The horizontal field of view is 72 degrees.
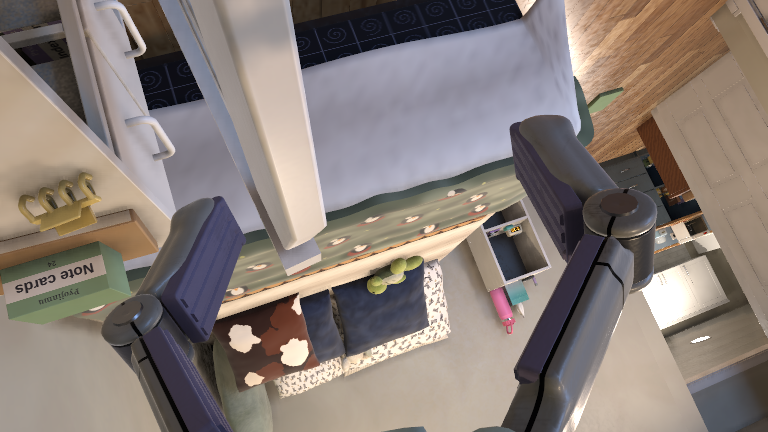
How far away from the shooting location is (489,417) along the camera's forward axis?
3.09m

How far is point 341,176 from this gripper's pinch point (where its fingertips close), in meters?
1.15

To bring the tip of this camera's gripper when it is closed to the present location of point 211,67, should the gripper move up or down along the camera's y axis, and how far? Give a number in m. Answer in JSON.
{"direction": "up", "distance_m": 0.107}

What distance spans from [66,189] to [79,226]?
0.04 meters

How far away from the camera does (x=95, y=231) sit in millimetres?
601

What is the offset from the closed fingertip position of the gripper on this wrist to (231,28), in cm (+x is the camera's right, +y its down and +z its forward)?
(-3.7, -4.6, 1.2)

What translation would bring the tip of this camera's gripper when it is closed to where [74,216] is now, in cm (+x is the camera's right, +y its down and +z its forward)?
(-28.1, 0.5, 35.6)

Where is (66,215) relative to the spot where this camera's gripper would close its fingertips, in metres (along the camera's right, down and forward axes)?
(-0.290, 0.004, 0.359)

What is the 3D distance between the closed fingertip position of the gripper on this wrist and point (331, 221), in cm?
112.5

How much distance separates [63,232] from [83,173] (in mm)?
64

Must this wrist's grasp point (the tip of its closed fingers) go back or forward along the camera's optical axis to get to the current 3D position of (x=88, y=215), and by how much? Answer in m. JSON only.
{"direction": "forward", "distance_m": 0.379}

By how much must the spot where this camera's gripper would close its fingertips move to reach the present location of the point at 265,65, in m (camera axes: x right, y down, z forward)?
(-0.032, -0.041, 0.028)

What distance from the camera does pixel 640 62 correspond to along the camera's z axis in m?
3.22

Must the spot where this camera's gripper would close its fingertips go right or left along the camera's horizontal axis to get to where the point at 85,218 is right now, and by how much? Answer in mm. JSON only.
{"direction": "left", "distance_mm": 284}

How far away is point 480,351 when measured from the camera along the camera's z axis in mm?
3188

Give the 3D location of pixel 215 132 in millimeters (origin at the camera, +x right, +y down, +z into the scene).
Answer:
(-403, -200, 1262)

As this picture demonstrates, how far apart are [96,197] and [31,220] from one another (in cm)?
6.3

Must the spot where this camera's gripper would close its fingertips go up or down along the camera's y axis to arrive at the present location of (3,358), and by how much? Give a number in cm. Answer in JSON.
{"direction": "down", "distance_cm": 27.0}

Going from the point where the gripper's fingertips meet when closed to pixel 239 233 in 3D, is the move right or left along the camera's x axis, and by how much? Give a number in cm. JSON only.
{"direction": "left", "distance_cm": 3.4}

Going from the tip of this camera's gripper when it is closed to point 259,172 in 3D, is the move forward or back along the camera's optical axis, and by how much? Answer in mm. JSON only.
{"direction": "forward", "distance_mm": 151}
